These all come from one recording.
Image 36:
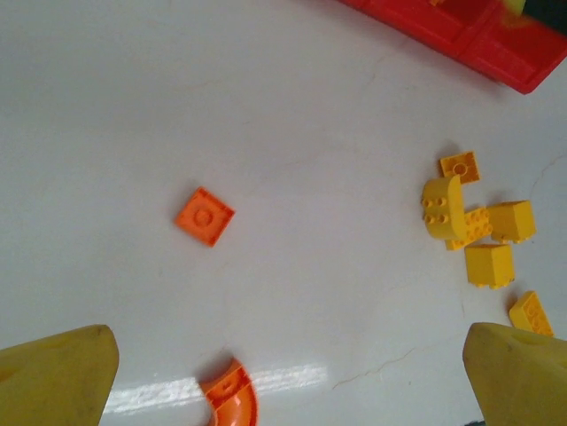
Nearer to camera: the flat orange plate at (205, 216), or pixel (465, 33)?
the flat orange plate at (205, 216)
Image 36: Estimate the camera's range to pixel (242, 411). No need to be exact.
245 mm
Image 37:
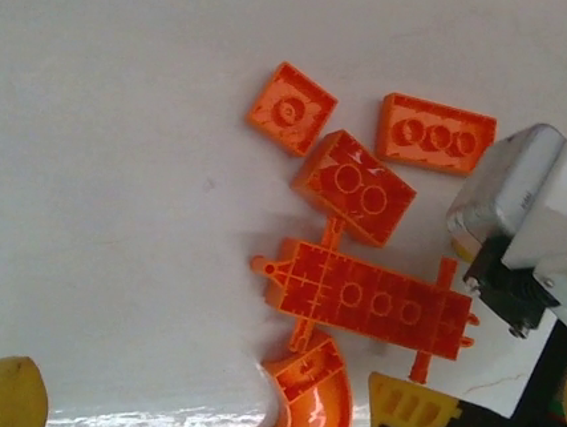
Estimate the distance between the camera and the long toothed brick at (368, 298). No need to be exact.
234 mm
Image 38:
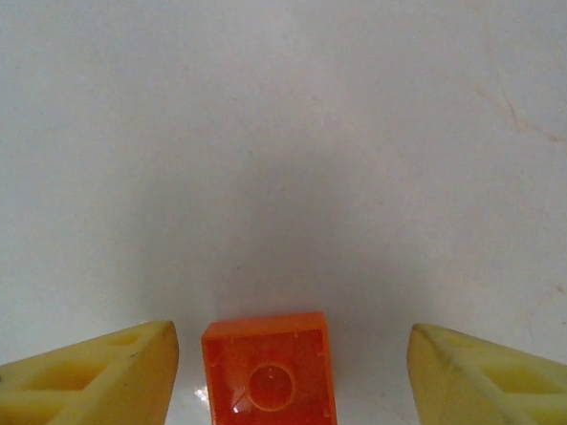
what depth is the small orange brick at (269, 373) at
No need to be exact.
97 mm
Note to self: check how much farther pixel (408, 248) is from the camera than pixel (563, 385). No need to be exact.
42 mm
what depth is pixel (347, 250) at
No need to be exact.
105 mm
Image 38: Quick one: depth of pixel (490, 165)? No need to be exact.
102 mm
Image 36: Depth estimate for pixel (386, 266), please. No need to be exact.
326 mm
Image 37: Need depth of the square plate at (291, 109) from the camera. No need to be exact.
236 mm
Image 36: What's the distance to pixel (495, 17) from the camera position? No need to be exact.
324 mm
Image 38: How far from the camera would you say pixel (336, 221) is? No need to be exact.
104 mm
